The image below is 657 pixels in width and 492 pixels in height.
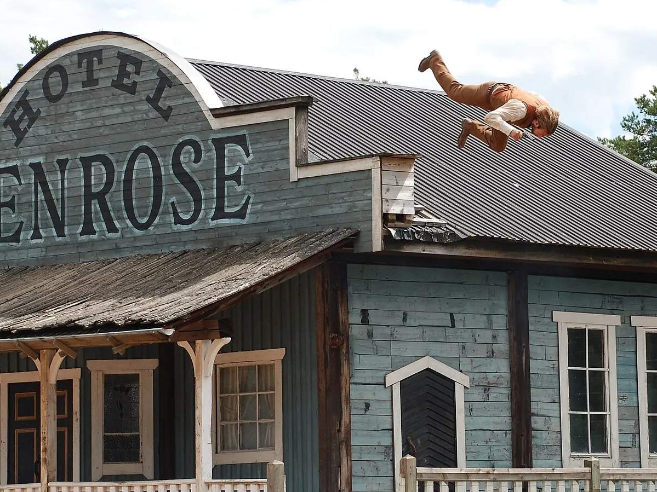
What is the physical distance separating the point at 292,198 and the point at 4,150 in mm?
4686

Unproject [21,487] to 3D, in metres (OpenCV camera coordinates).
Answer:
(-3.15, 2.48, 17.25)

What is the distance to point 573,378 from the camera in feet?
63.4

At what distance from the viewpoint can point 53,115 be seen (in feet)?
66.9

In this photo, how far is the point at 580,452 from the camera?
757 inches

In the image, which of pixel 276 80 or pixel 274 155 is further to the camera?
pixel 276 80

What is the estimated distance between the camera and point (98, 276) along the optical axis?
18.8 m

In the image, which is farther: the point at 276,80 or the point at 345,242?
the point at 276,80

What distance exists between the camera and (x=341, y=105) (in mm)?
21352

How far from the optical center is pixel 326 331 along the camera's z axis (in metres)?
17.1

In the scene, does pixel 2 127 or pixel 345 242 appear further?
pixel 2 127

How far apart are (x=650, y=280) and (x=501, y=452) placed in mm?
3219

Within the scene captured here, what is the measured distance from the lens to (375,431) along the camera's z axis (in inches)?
684

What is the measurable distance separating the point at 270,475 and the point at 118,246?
18.1 feet

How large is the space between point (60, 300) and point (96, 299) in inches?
24.1

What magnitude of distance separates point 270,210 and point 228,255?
2.30ft

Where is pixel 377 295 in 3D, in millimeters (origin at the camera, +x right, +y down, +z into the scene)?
(514, 526, 17628)

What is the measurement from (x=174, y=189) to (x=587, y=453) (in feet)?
18.6

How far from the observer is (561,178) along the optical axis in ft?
71.8

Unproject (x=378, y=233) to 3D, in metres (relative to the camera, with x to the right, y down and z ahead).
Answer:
(0.51, -0.13, 16.97)

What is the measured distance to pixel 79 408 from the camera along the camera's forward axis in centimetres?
1969
